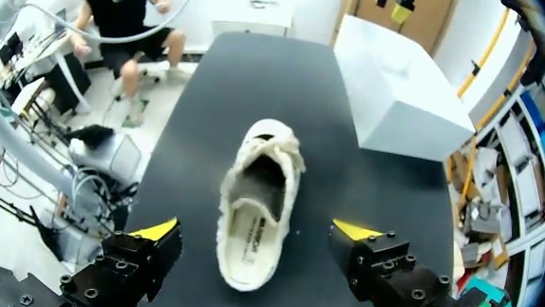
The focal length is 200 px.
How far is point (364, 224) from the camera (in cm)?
29.0
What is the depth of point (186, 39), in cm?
147.8
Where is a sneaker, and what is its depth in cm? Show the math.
Position in the image: (257, 204)
Opposite edges: (220, 195), (290, 214)
Apparent size = √((290 − 220)² + (214 − 195)²) = 73 px
Real size ≈ 8.2 cm
Depth = focal length × real size / apparent size = 200 × 8.2 / 73 = 22.5 cm
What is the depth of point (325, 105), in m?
0.422
